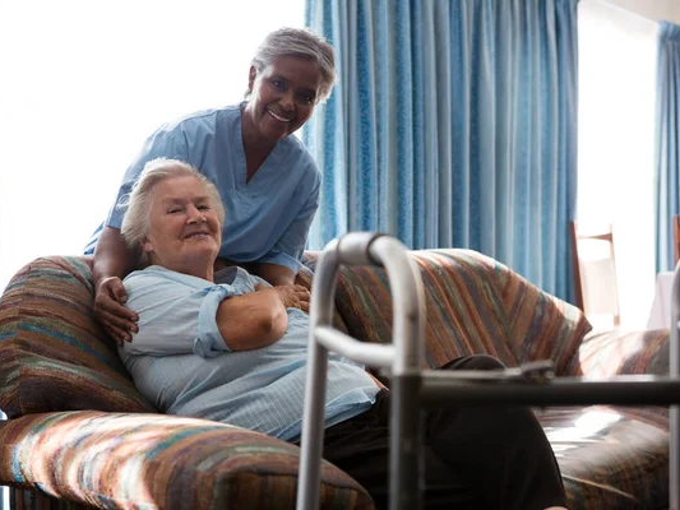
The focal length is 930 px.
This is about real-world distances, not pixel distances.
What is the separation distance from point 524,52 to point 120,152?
7.49 feet

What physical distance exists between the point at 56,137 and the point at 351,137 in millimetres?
1100

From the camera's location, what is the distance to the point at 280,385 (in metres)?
1.62

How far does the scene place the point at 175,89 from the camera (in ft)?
9.87

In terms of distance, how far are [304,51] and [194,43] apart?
1.03 metres

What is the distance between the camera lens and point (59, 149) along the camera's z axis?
2.71 m

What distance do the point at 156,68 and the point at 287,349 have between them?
5.08ft

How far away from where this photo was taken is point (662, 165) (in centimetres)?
571

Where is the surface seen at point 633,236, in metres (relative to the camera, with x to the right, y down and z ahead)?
(1.82, -0.11, 5.80)

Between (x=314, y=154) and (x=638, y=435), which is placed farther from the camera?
(x=314, y=154)

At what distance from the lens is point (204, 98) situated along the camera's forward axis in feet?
10.1

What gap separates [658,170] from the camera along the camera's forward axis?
5723 millimetres

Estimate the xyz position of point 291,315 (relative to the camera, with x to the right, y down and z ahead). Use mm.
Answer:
(-95, 118, 1823)

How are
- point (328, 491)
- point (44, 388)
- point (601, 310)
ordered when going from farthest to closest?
point (601, 310)
point (44, 388)
point (328, 491)

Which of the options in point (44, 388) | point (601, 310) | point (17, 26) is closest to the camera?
point (44, 388)

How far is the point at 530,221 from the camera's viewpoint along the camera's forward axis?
447cm

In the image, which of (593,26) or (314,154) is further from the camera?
(593,26)

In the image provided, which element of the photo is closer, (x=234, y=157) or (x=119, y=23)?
(x=234, y=157)

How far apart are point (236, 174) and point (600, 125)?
3847 mm

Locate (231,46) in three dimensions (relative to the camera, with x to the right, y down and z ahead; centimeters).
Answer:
(-37, -71, 318)

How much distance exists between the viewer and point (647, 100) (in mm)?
5738

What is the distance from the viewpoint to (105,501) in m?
1.32

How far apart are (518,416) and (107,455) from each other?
63 cm
